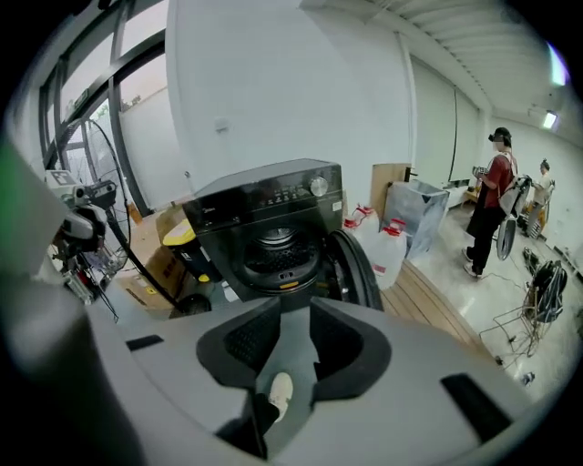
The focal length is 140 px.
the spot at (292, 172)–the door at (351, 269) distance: 335 millimeters
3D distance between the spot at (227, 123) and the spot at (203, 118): 196 millimeters
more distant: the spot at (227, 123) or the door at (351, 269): the spot at (227, 123)
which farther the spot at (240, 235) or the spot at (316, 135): the spot at (316, 135)
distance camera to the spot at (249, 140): 930 millimeters
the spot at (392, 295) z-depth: 887 millimeters
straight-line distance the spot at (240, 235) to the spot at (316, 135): 1060 millimeters
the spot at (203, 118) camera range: 757 millimeters
